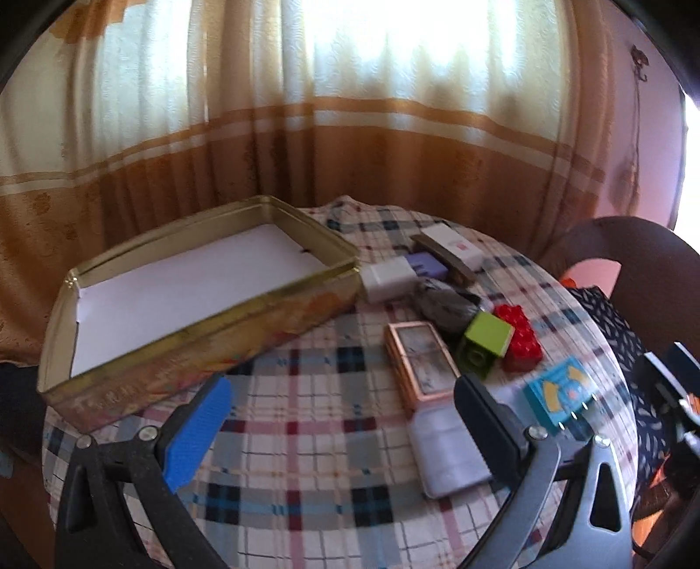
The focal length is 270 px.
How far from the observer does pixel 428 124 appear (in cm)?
44.4

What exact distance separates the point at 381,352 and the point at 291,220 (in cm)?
18.9

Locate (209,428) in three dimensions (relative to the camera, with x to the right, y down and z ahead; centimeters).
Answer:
(-4.8, 4.7, 8.1)

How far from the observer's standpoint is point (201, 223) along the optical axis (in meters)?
0.29

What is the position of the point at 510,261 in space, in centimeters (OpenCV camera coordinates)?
(21.5, -4.9, 29.0)

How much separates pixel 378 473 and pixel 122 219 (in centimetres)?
124.4

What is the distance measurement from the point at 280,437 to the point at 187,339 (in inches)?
3.23

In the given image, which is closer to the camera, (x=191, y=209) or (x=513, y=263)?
(x=513, y=263)

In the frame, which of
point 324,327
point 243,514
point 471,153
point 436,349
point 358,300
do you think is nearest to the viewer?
point 243,514

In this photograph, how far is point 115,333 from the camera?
18.2cm

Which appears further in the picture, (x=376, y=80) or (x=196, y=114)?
(x=196, y=114)

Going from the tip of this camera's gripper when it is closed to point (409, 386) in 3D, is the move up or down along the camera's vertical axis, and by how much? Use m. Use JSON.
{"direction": "down", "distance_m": 0.020}

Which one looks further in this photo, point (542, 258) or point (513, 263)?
point (542, 258)

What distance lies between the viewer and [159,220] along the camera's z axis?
29.29 inches

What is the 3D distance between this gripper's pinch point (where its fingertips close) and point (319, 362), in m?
0.07

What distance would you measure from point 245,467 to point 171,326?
0.14 metres

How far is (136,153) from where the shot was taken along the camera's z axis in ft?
2.04

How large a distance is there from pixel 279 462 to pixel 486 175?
0.57 m

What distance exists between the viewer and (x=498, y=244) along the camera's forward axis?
325 mm

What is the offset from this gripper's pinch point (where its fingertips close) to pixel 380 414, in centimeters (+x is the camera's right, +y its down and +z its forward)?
(2.5, 3.8, 2.8)

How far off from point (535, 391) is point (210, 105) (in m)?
0.80

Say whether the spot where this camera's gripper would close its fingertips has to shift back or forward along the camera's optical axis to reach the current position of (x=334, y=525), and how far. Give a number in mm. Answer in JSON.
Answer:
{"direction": "back", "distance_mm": 27}

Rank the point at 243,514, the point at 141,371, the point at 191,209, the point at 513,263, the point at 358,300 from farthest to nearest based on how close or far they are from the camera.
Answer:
1. the point at 191,209
2. the point at 513,263
3. the point at 358,300
4. the point at 141,371
5. the point at 243,514

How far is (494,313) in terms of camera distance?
211 millimetres

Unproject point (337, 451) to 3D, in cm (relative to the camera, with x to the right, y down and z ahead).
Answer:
(-0.2, 8.8, 13.9)

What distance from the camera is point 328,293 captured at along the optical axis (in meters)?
0.20

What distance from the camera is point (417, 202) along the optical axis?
0.54m
